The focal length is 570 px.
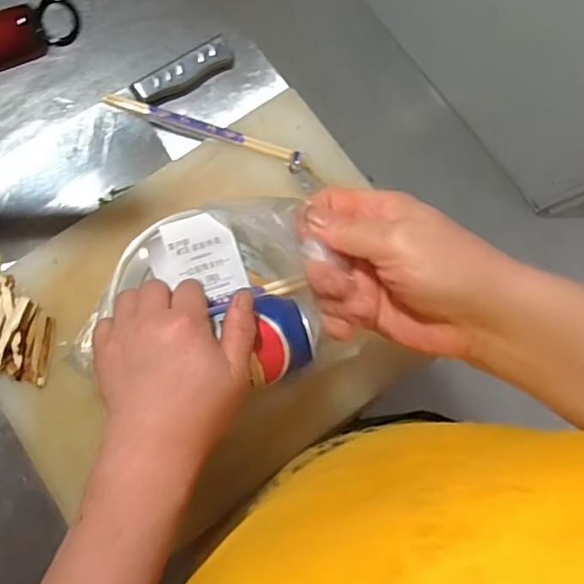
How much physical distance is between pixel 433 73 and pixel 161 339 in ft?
4.487

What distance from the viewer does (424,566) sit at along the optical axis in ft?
0.682

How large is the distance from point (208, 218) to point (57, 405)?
215mm

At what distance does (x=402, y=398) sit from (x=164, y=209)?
0.296 m

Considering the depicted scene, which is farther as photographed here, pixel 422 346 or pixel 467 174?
pixel 467 174

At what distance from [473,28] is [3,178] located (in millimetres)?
1190

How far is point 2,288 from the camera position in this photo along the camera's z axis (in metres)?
0.467

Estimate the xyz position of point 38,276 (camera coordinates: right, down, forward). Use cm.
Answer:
(-23.0, -1.4, 48.4)

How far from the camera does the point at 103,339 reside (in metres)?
0.363

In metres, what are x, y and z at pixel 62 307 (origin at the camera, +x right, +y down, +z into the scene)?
(-0.208, 0.014, 0.491)

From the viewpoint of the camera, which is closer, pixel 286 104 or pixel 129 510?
pixel 129 510

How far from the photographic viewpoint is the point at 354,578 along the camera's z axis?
0.210 m

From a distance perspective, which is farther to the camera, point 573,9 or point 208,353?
point 573,9

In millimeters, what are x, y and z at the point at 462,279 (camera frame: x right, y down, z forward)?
(81, -9, 303)

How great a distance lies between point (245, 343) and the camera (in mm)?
364

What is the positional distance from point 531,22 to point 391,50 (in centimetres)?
30.4

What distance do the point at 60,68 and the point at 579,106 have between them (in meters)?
1.124

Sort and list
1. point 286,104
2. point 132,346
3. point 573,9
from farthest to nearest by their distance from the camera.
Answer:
point 573,9
point 286,104
point 132,346

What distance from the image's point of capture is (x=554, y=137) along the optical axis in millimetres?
1371

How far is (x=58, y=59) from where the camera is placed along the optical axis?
0.534m

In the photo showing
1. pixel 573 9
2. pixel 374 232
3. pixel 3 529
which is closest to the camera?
pixel 374 232

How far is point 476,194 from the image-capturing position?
4.970ft

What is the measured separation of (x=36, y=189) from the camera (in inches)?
20.08
